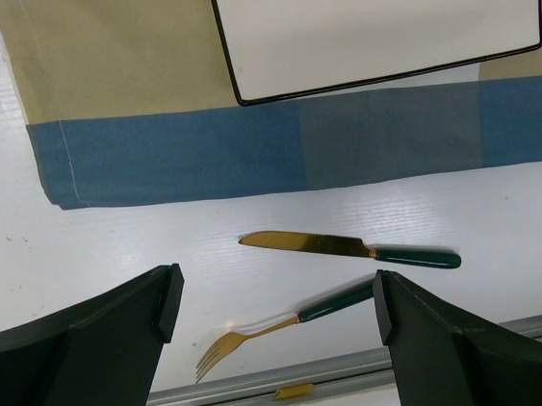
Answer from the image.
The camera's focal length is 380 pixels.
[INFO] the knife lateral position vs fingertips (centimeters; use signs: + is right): +3.4
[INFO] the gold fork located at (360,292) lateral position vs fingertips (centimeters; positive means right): +6.7
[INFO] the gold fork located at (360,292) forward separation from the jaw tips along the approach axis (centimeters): 9.1
